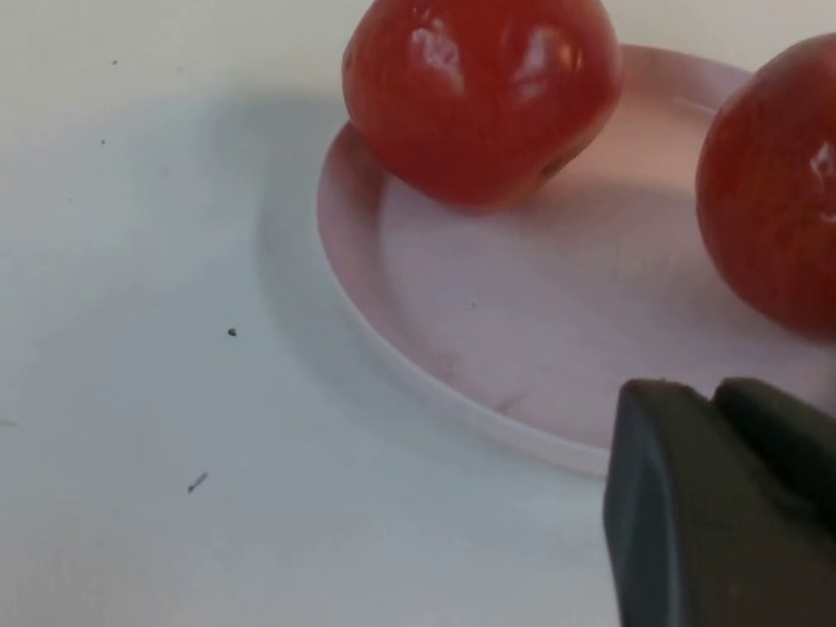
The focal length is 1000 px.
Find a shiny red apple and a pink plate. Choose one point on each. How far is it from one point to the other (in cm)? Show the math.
Shiny red apple: at (772, 171), depth ≈ 25.4 cm
Pink plate: at (518, 313), depth ≈ 29.2 cm
Gap in the image plane ≈ 6.7 cm
Depth gap = 29.2 − 25.4 = 3.8 cm
Straight-line distance = √(gap in the image plane² + depth gap²) = √(6.7² + 3.8²) = 7.7 cm
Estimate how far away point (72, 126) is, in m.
0.367
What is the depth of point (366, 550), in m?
0.239
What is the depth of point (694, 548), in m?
0.075
